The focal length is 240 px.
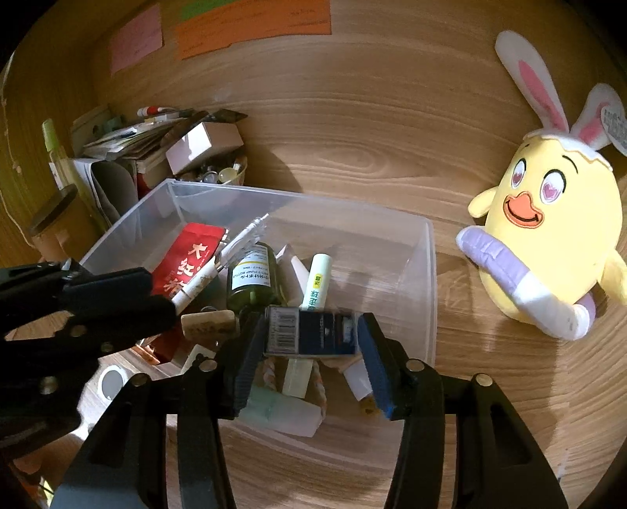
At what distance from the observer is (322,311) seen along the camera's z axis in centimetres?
12.5

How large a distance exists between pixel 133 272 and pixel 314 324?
4.01 inches

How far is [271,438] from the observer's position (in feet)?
0.42

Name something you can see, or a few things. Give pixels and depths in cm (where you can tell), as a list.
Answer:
- tabletop (372,157): 25.6 cm
- small dark box (314,331): 12.0 cm
- clear plastic bin (429,274)

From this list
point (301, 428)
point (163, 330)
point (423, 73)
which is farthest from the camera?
point (423, 73)

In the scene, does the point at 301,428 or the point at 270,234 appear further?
the point at 270,234

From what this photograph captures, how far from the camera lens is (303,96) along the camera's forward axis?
0.741ft

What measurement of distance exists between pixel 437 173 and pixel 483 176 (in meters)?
0.06

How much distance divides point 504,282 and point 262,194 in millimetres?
199

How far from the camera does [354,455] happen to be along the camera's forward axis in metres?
0.12

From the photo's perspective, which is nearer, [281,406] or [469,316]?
[281,406]

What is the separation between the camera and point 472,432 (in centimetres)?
4.5

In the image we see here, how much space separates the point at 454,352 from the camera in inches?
6.39

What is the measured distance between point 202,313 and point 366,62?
0.27 m

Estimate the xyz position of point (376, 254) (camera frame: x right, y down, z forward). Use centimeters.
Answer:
(5.7, -0.5, 20.0)

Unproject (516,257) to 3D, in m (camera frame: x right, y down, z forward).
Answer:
(0.148, -0.002, 0.125)

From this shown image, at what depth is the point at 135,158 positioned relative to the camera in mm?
214

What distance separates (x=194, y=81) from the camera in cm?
23.2
